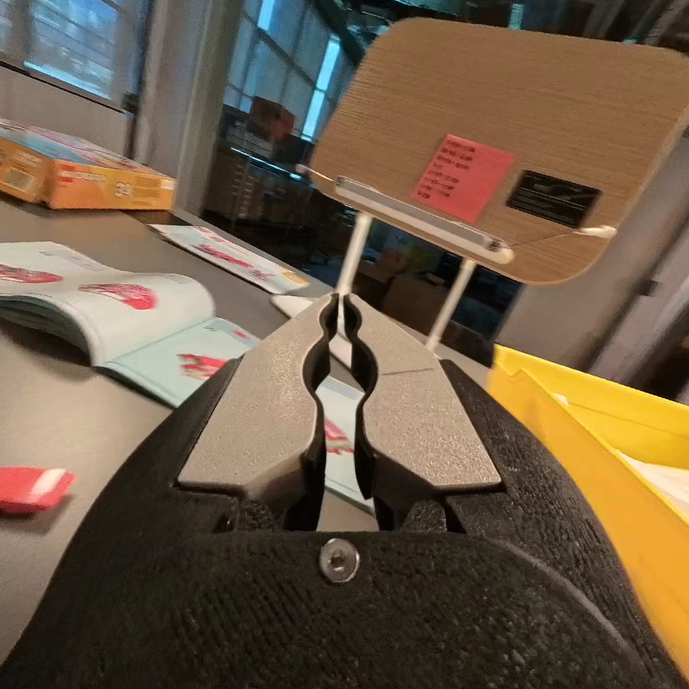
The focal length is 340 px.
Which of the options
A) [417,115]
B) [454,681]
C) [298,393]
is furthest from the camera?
[417,115]

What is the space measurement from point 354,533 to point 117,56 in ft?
13.216

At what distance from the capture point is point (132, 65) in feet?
9.129

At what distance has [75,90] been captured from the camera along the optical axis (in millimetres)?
2470

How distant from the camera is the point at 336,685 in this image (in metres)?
0.042

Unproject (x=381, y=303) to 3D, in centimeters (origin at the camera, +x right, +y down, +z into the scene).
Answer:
(32.6, -37.7, 298.4)

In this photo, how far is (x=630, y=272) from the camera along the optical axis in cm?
325.7

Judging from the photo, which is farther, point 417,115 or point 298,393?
point 417,115

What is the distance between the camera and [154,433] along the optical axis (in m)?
0.076

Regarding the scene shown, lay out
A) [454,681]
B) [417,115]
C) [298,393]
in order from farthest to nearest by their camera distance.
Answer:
1. [417,115]
2. [298,393]
3. [454,681]

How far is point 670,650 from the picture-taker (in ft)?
0.393

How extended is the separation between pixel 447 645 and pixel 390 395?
4.8cm

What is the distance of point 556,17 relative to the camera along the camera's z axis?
2.720 m

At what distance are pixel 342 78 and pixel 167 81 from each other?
2893 millimetres

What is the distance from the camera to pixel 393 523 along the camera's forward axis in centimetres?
19.9

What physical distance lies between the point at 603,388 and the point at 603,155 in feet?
0.699

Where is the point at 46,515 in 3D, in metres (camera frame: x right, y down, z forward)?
(-0.120, 0.069, 0.140)

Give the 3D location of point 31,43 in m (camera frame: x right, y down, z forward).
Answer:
(-2.156, -2.074, 2.189)

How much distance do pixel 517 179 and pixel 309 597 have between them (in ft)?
1.264

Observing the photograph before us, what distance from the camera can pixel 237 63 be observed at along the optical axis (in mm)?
3435

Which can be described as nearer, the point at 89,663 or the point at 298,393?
the point at 89,663

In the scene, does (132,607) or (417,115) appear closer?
(132,607)

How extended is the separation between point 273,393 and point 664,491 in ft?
0.746
